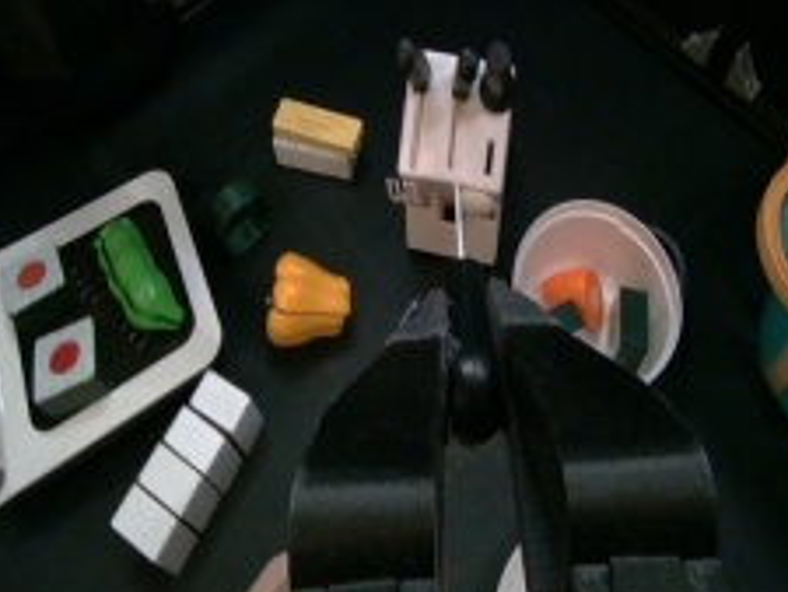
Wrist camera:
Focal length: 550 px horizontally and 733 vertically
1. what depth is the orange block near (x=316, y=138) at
45.6 centimetres.
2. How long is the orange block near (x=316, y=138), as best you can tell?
I'd put the orange block near (x=316, y=138) at 7.8 centimetres.
